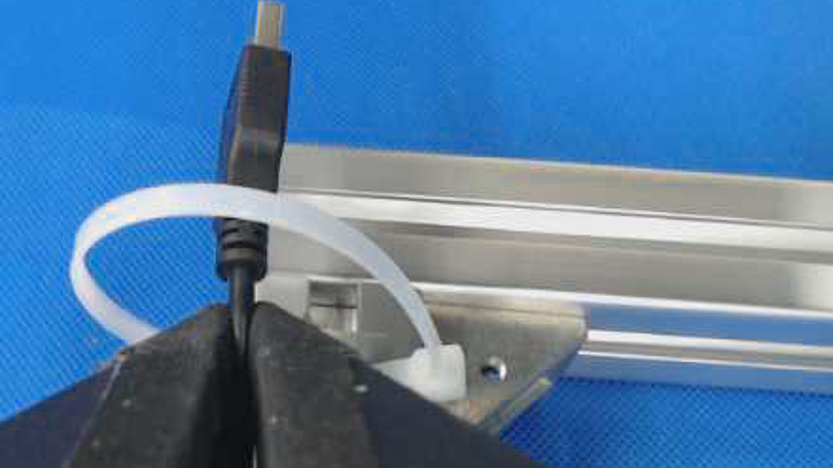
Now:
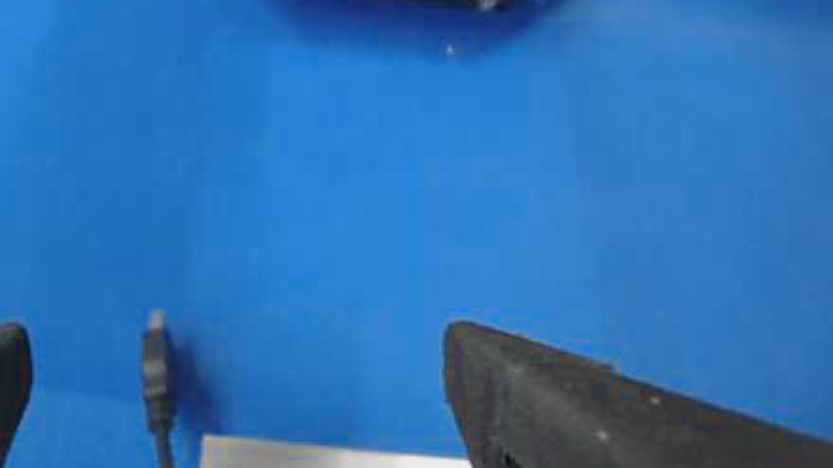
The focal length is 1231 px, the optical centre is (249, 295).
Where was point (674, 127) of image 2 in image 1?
out of view
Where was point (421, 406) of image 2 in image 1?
[548, 126]
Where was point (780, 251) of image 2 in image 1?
out of view
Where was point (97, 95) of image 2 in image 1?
out of view
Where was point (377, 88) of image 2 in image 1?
out of view
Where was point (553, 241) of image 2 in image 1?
out of view
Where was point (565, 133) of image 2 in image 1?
out of view
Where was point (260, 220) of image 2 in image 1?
out of view
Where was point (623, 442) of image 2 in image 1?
on the gripper
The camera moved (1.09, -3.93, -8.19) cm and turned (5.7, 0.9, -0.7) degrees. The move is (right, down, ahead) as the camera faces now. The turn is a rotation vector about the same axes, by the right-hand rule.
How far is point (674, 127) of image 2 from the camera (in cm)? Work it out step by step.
Match in image 1: out of view, so can't triangulate
Estimated depth ≈ 40.9 cm
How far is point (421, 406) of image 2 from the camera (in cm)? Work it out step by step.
Match in image 1: (548, 126)
Lens distortion: small
With the camera's turn undone = (548, 126) rotated by (-5.7, -0.9, 0.7) degrees = (526, 253)
Disparity in y = 253 - 406 = -153 px
Pixels from centre = 253 - 295 = -42 px
Depth = (focal length * move down - pixels from centre * move ahead) / disparity = (1231 * (-3.93) - (-42) * (-8.19)) / (-153) = (-4837.83 - 343.98) / (-153) = -5181.81 / (-153) = 33.9 cm
